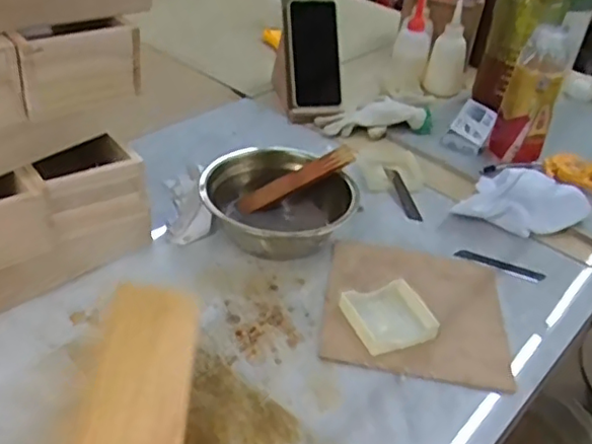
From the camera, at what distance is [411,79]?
1.06 meters

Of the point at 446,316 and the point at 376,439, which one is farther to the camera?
the point at 446,316

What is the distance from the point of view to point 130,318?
439 millimetres

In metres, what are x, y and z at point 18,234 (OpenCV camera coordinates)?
(-0.237, 0.011, 0.529)

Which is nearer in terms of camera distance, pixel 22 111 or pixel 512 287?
pixel 22 111

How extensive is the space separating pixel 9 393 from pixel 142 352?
168 mm

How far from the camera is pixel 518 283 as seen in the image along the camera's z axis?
713 mm

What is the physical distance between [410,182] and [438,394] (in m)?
0.36

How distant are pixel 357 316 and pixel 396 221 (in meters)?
0.23

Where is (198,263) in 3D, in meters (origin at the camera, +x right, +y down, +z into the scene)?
(-0.106, 0.044, 0.674)

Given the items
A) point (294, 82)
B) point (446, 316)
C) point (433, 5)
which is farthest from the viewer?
point (433, 5)

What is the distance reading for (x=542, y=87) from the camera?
2.709ft

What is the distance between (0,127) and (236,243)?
281mm

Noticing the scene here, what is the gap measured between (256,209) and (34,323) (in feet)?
0.93

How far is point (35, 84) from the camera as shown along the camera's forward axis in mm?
488

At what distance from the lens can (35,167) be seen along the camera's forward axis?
1.870 ft

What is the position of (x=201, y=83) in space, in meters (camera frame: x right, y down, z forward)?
(-0.166, -0.242, 1.085)

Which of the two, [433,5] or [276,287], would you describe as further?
[433,5]

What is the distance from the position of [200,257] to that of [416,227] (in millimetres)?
281

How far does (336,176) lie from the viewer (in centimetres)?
73.5

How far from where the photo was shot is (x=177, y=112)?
1.12 m

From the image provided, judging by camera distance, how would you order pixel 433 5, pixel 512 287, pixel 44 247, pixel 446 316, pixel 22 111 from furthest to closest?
pixel 433 5
pixel 512 287
pixel 446 316
pixel 44 247
pixel 22 111

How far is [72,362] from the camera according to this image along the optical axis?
1.721 feet
